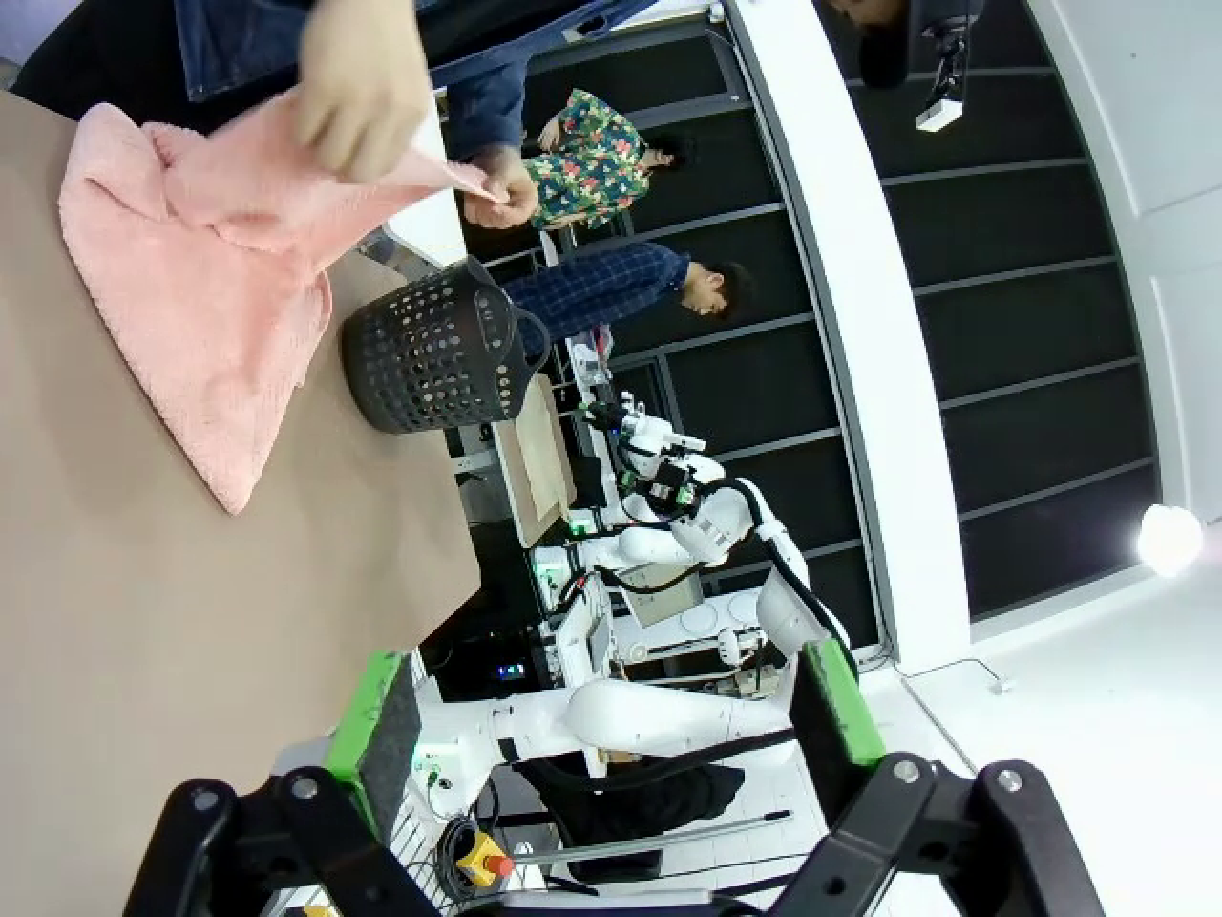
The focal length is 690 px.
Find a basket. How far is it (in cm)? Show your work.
Location: (434, 362)
Opposite edges: (415, 281), (475, 422)
Span in pixels = √((475 - 415)² + (422 - 281)²) = 153 px
True span ≈ 20.7 cm
Depth = focal length · true span / span in pixels = 690 · 20.7 / 153 = 93.4 cm
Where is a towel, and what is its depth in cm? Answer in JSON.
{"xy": [201, 239], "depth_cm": 57.7}
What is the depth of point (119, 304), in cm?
45.8
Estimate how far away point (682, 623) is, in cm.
336.2
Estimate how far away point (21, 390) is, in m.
0.344
